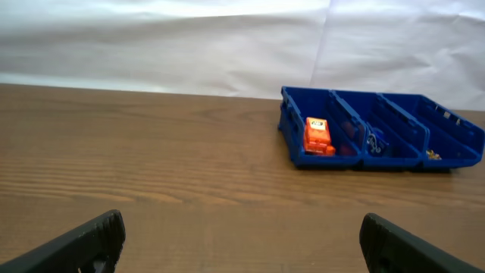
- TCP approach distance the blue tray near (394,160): 10.6 inches
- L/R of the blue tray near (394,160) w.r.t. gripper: right
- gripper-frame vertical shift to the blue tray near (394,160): down by 5.0 inches
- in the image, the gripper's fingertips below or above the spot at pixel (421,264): above
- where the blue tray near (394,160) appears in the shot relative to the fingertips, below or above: above
